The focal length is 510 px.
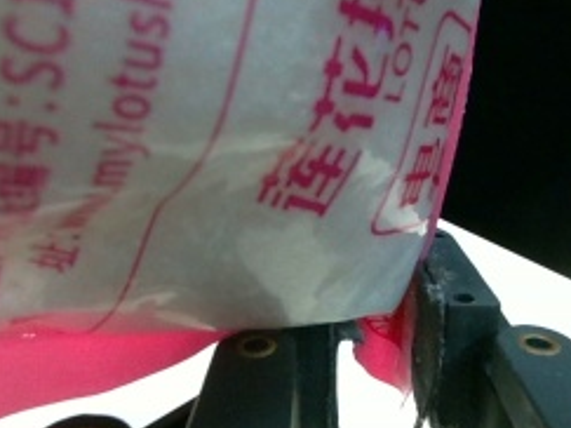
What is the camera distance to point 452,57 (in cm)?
6.5

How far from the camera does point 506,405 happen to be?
65 millimetres

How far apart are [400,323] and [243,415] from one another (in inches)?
1.61

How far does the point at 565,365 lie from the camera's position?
6.4 cm

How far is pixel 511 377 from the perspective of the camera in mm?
64

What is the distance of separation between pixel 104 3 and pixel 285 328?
0.051 metres

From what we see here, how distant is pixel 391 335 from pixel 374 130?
4.5 cm

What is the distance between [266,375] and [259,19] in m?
0.043

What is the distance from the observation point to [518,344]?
6.9 centimetres

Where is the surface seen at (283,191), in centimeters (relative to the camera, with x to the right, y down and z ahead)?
(0.0, -0.3, 6.1)

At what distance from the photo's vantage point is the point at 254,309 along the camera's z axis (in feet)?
0.237

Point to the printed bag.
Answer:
(118, 123)

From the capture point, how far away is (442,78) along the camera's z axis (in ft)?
0.215

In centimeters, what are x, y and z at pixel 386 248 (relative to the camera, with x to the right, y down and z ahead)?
(1.5, 0.5, 7.4)

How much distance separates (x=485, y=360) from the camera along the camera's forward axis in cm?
7.4
